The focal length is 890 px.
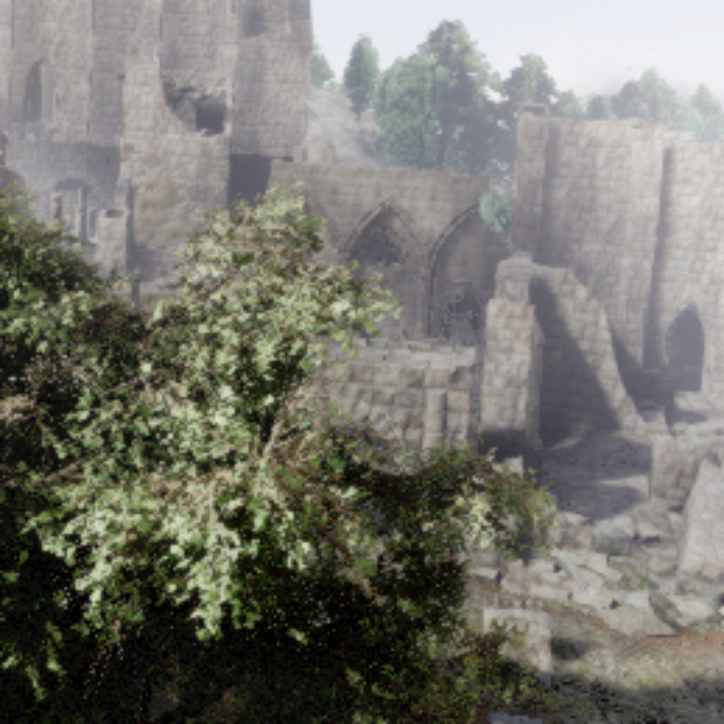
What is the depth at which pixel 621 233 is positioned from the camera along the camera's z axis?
3920 centimetres

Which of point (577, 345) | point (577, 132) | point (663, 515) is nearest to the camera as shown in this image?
point (663, 515)

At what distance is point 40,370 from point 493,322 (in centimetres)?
1902

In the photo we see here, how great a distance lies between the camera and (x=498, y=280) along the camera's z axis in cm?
3063

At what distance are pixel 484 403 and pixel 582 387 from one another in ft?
21.0

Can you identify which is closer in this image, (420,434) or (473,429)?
(420,434)

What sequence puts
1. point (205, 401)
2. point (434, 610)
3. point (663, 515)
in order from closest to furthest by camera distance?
point (205, 401) < point (434, 610) < point (663, 515)

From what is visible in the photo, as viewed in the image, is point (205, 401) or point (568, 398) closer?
point (205, 401)

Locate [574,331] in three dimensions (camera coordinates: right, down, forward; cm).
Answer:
(732, -124, 3070)

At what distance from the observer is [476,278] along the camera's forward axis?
41020mm

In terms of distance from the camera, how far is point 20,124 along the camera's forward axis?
180 feet

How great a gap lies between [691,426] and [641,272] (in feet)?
29.9

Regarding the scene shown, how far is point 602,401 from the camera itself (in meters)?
31.0

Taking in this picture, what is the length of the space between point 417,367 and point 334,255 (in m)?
20.5

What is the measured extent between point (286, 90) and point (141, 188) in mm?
14425

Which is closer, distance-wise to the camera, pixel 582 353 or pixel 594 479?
pixel 594 479

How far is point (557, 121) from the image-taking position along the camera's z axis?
38775mm

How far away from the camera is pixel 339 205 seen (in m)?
40.7

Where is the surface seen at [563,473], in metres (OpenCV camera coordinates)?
(6.27, 3.26, 28.35)

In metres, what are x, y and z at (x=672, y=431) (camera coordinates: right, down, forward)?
(10.82, 2.22, 31.53)

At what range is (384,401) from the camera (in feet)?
72.1

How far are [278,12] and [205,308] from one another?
208ft

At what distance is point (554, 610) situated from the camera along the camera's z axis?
67.1 ft
